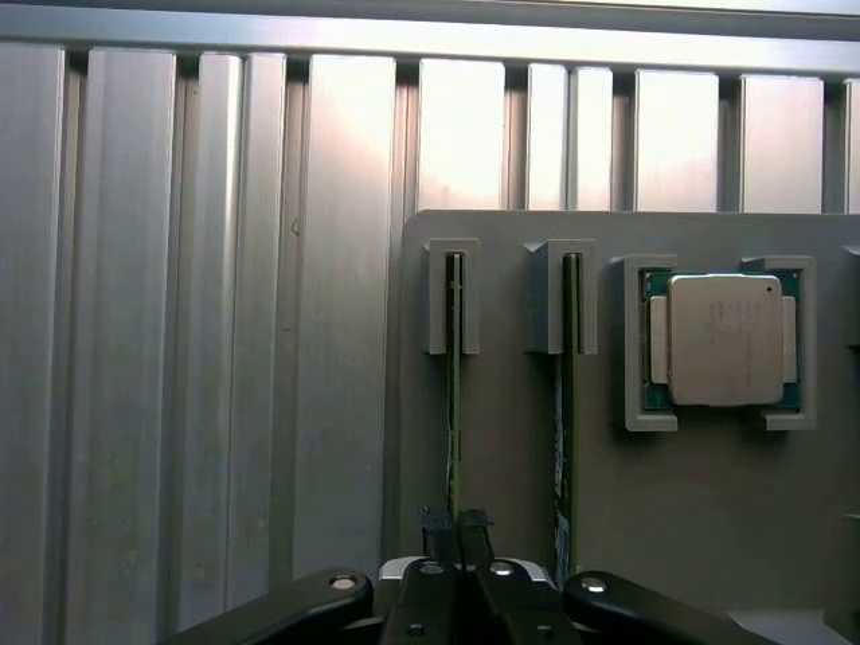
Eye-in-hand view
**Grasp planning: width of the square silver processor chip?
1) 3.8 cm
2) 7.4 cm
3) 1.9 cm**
1) 3.8 cm

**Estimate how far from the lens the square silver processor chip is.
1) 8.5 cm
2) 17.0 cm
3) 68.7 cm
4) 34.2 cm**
2) 17.0 cm

